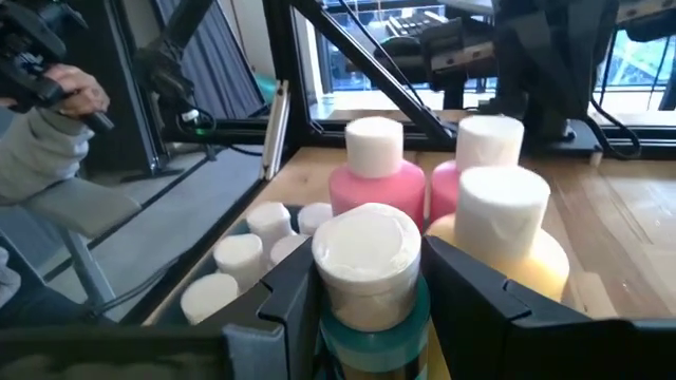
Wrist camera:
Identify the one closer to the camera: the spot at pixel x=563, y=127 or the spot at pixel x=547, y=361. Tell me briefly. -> The nearer one is the spot at pixel x=547, y=361.
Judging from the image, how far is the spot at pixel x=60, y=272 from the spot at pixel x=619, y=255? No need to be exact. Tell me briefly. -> I'd say 77 in.
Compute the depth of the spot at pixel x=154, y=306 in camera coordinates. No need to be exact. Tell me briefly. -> That's 12 in.
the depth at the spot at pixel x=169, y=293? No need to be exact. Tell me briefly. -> Its depth is about 12 in.
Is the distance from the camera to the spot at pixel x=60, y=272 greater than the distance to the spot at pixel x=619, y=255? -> yes
